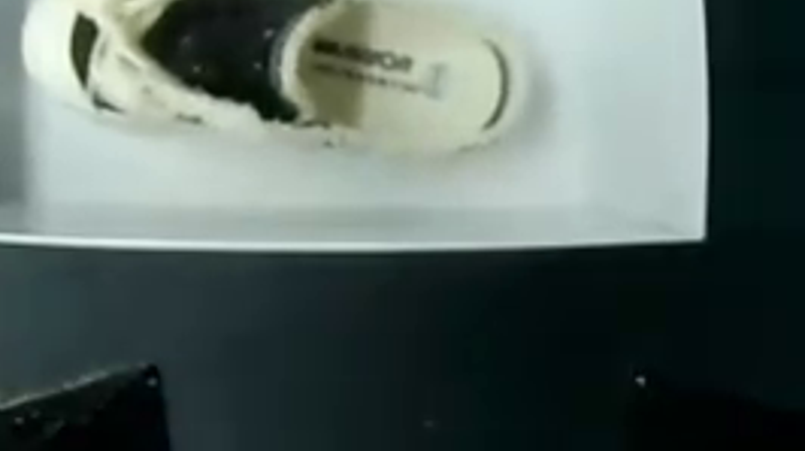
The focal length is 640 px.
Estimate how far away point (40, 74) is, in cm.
29.4
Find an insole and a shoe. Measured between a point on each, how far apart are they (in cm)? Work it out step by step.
Insole: pixel (413, 77), depth ≈ 31.2 cm
Shoe: pixel (170, 31), depth ≈ 27.8 cm
Gap in the image plane ≈ 11.4 cm
Depth gap = 31.2 - 27.8 = 3.4 cm
Distance = √(gap in the image plane² + depth gap²) = √(11.4² + 3.4²) = 11.9 cm
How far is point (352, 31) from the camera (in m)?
0.315
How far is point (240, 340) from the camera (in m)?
0.344
